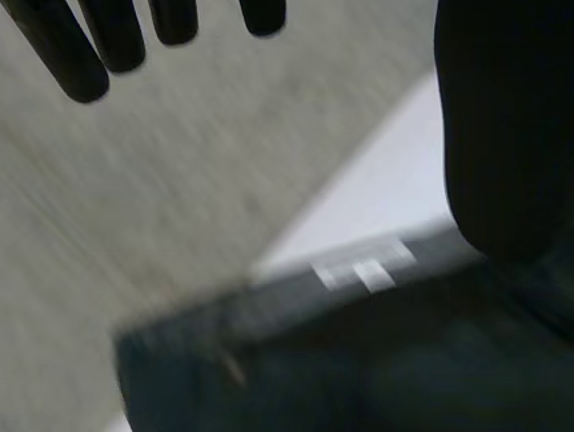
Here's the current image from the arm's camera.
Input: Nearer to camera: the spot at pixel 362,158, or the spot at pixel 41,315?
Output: The spot at pixel 41,315.
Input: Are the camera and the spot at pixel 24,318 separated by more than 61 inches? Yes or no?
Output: No.
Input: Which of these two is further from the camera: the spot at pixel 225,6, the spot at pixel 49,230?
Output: The spot at pixel 225,6.
